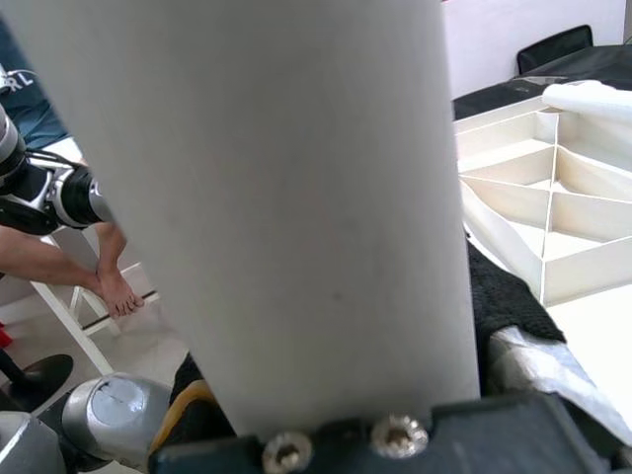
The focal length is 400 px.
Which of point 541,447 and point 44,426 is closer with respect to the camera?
point 541,447

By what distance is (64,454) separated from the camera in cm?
32.8

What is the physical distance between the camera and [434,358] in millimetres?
65

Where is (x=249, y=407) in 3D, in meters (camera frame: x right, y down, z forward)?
(-0.011, 0.029, 0.067)

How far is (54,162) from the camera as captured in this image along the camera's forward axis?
1.347 ft

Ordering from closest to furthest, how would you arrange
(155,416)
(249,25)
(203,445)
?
(249,25), (203,445), (155,416)

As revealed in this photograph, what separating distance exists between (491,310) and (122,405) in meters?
0.344

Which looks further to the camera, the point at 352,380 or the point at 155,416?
the point at 155,416

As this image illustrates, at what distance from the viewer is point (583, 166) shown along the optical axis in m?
0.438

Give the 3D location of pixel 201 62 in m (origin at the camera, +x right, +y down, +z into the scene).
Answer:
(-0.012, -0.018, 0.041)

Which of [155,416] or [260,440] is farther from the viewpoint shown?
[155,416]

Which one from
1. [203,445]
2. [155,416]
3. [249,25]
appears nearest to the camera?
[249,25]

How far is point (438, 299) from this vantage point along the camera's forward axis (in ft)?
0.201

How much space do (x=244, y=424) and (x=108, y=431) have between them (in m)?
0.312

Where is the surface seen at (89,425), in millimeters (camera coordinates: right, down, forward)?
(-181, 152, 318)

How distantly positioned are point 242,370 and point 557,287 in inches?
11.99

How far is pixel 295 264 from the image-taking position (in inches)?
2.05

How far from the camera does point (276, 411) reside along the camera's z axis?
66mm

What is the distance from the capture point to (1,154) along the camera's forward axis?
0.349 metres

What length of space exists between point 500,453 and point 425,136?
42mm

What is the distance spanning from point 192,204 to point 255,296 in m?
0.015

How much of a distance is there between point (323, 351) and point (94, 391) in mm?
355

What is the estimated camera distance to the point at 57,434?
351 millimetres
